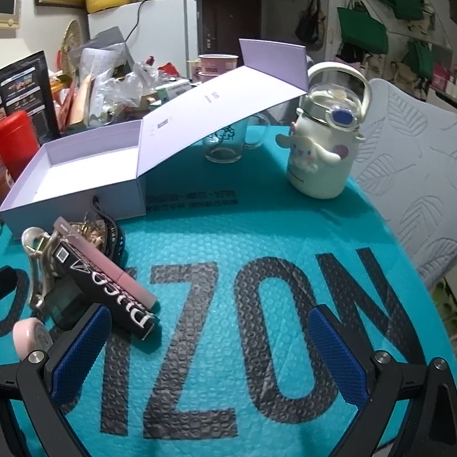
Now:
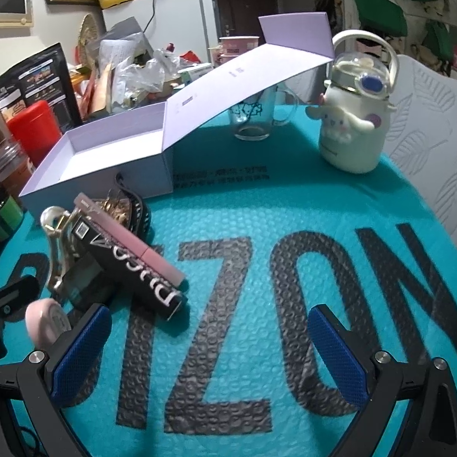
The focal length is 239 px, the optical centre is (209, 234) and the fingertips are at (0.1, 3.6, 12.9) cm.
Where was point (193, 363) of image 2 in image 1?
[166, 377]
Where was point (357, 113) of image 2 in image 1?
[325, 144]
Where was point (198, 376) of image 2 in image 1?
[171, 388]
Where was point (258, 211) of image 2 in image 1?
[224, 237]
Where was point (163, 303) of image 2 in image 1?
[138, 325]
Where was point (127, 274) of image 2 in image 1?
[105, 297]
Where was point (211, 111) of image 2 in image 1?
[185, 141]
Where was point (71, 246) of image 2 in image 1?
[51, 265]
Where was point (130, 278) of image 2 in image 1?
[108, 301]
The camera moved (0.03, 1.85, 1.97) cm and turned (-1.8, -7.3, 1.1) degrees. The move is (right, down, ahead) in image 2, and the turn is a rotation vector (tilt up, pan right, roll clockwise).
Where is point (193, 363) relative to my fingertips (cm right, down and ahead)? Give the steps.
Match in image 1: (166, 377)
Lens distortion: too large to triangulate
Estimated depth ≈ 15.7 cm
Right of the camera ≈ -1.2 cm
Down from the camera ≈ 9.4 cm
Offset = (right, down, depth) − fingertips = (-1.2, 9.4, 15.7) − (0.1, 3.6, 12.9) = (-1.3, 5.8, 2.8) cm
Would the fingertips close on that exact spot? no
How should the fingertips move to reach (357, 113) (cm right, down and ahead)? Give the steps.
Match in image 1: (325, 144)
Lens distortion: too large to triangulate
Estimated depth ≈ 21.2 cm
Right of the camera ≈ 17.2 cm
Down from the camera ≈ -14.1 cm
Offset = (right, down, depth) − fingertips = (17.2, -14.1, 21.2) − (0.1, 3.6, 12.9) = (17.1, -17.7, 8.3) cm
Would the fingertips close on that exact spot? no
